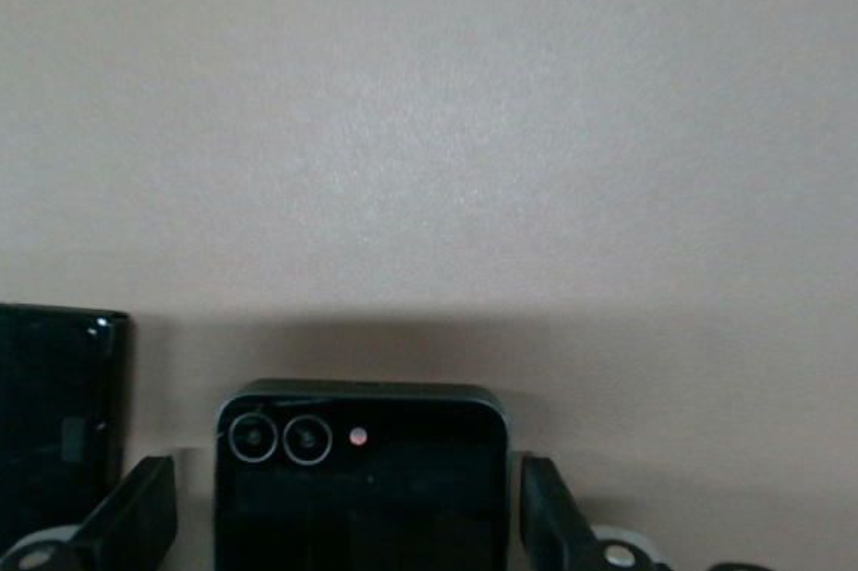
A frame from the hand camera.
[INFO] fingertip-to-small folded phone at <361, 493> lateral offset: 0.005 meters right.
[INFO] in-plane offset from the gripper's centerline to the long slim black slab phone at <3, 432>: 0.088 meters left / 0.016 meters up.
